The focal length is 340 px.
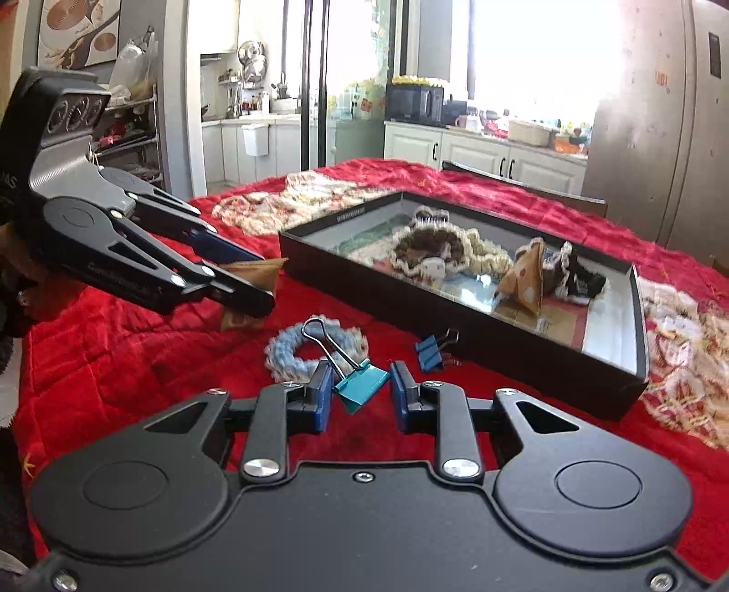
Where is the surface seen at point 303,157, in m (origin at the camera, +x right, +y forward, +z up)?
(-0.366, 1.964, 0.800)

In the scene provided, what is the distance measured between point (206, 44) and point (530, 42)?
11.111ft

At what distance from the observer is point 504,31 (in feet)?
5.604

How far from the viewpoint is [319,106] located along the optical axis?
6.066 feet

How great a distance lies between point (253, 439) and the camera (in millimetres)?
65

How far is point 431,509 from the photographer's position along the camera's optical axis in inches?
1.80

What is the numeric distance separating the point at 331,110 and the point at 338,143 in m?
0.252

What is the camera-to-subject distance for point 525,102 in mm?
1847

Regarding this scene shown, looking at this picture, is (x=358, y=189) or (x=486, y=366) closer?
(x=486, y=366)

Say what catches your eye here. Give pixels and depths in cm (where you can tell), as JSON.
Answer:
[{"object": "teal binder clip", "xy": [360, 380]}, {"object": "black tray", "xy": [501, 346], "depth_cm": 20.5}, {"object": "dark blue binder clip", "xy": [431, 351], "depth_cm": 22.6}]

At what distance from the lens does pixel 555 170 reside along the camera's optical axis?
151.6 centimetres

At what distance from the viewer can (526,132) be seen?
64.07 inches

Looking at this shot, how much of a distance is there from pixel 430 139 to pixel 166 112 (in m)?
1.520

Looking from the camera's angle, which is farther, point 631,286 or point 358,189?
point 358,189

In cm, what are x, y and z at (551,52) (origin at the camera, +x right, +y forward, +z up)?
(123.1, 156.1, 153.8)

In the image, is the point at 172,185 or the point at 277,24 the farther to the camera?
the point at 277,24

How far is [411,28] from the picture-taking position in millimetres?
1992

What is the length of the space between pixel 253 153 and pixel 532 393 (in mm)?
3154
